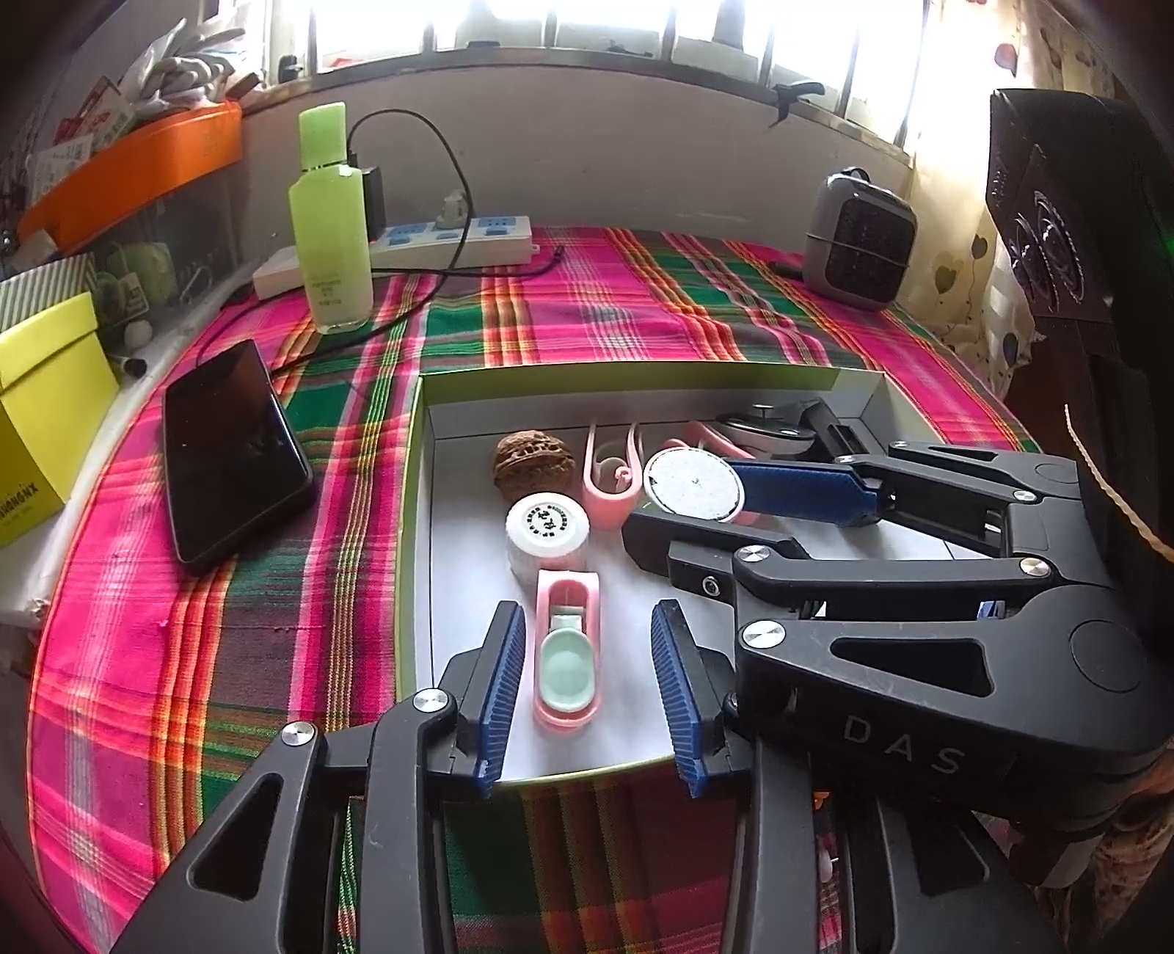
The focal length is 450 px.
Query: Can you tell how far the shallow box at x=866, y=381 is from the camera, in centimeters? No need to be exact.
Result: Approximately 21 cm.
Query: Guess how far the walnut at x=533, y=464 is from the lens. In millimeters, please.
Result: Depth: 156 mm.
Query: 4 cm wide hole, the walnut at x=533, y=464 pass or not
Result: yes
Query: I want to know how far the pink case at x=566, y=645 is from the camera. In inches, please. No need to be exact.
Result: I'd say 4 in.
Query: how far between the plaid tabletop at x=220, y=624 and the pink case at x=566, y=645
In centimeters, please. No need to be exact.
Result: Just about 13 cm.
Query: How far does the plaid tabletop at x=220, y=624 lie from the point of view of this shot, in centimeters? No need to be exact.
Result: I'd say 12 cm.
